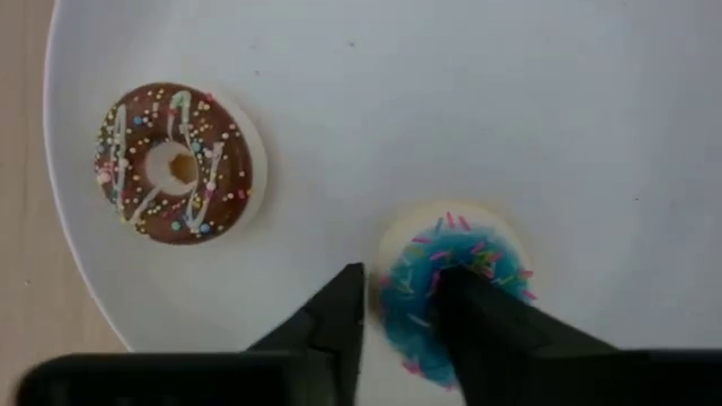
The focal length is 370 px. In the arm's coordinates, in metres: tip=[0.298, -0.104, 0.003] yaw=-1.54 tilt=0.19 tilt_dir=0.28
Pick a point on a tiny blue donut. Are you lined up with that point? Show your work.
Tiny blue donut: at (411, 296)
Going straight down, the gripper lands at: (397, 270)
Error right in the picture ≈ 0.003 m
Error up in the picture ≈ -0.002 m
Picture right, in the arm's axes = (cos(yaw), sin(yaw)) = (cos(-1.54), sin(-1.54)) = (0.031, -1.000)
Picture up, in the arm's axes = (-sin(yaw), cos(yaw)) = (1.000, 0.031)
Move = error right * picture right + error up * picture up = 0.003 * (0.031, -1.000) + (-0.002) * (1.000, 0.031) = (-0.002, -0.003) m
Goal = tip + move = (0.298, -0.104) + (-0.002, -0.003) = (0.296, -0.107) m
Distance to move = sqrt((-0.002)^2 + (-0.003)^2) = 0.004 m
Lined up (within 0.02 m)? 0.004 < 0.02, so yes
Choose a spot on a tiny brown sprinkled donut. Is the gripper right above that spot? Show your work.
Tiny brown sprinkled donut: at (170, 161)
Going straight down, the gripper lands at: (397, 270)
Error right in the picture ≈ -0.065 m
Error up in the picture ≈ 0.033 m
Picture right, in the arm's axes = (cos(yaw), sin(yaw)) = (cos(-1.54), sin(-1.54)) = (0.031, -1.000)
Picture up, in the arm's axes = (-sin(yaw), cos(yaw)) = (1.000, 0.031)
Move = error right * picture right + error up * picture up = -0.065 * (0.031, -1.000) + 0.033 * (1.000, 0.031) = (0.031, 0.066) m
Goal = tip + move = (0.298, -0.104) + (0.031, 0.066) = (0.329, -0.038) m
Distance to move = sqrt(0.031^2 + 0.066^2) = 0.073 m
Lined up (within 0.02 m)? 0.073 >= 0.02, so no
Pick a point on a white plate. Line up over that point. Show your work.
White plate: at (474, 102)
Going straight down, the gripper lands at: (397, 270)
Error right in the picture ≈ 0.022 m
Error up in the picture ≈ 0.049 m
Picture right, in the arm's axes = (cos(yaw), sin(yaw)) = (cos(-1.54), sin(-1.54)) = (0.031, -1.000)
Picture up, in the arm's axes = (-sin(yaw), cos(yaw)) = (1.000, 0.031)
Move = error right * picture right + error up * picture up = 0.022 * (0.031, -1.000) + 0.049 * (1.000, 0.031) = (0.050, -0.020) m
Goal = tip + move = (0.298, -0.104) + (0.050, -0.020) = (0.348, -0.124) m
Distance to move = sqrt(0.050^2 + (-0.020)^2) = 0.054 m
Lined up before the move (within 0.02 m)? 0.054 >= 0.02, so no
